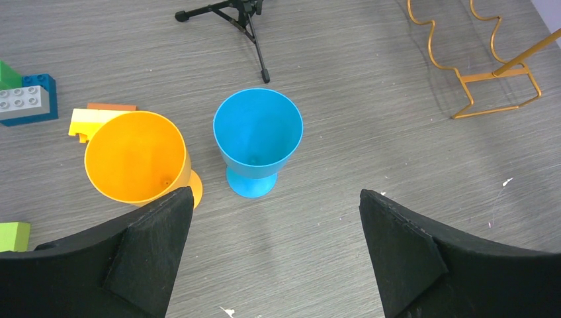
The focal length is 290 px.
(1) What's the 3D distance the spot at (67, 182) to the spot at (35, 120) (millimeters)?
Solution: about 103 mm
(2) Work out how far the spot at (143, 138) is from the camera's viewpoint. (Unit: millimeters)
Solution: about 296 mm
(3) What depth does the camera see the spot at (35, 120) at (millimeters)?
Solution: about 397 mm
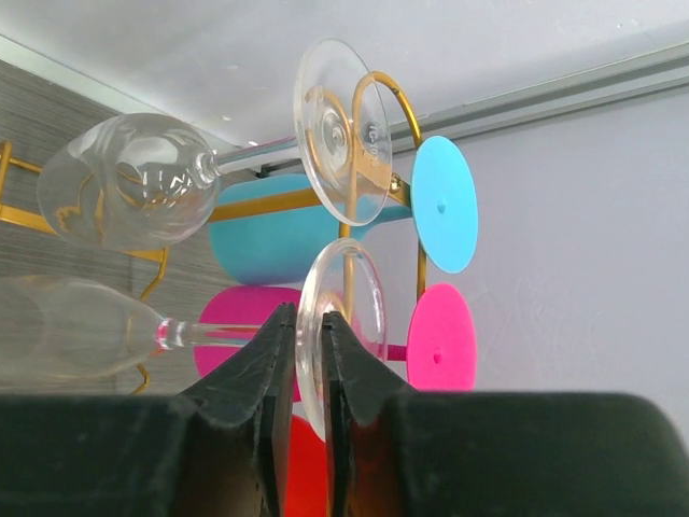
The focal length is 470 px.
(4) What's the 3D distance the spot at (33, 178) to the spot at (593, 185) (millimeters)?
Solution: about 503 mm
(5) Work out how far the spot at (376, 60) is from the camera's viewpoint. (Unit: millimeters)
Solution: about 425 mm
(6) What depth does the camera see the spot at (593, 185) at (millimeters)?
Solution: about 442 mm
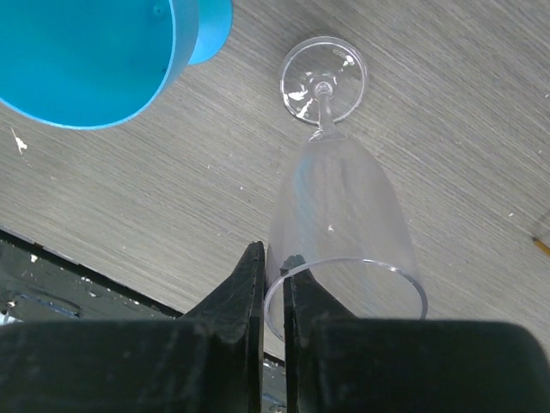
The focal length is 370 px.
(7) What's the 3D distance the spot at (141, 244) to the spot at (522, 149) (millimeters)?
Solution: about 360 mm
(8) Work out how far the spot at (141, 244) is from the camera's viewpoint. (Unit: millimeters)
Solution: about 375 mm
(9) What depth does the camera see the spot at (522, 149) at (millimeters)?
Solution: about 306 mm
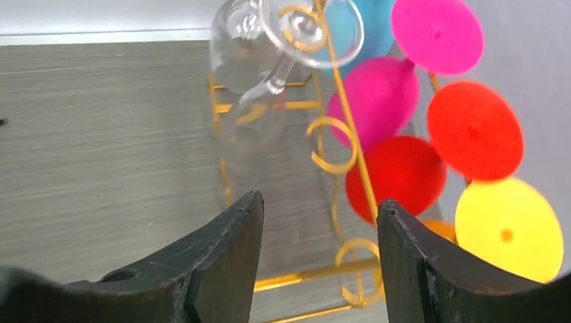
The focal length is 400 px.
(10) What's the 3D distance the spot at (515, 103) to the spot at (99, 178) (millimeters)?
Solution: about 544 mm
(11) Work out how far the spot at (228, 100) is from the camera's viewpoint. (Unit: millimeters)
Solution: about 596 mm
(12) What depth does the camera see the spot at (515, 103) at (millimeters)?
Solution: about 492 mm
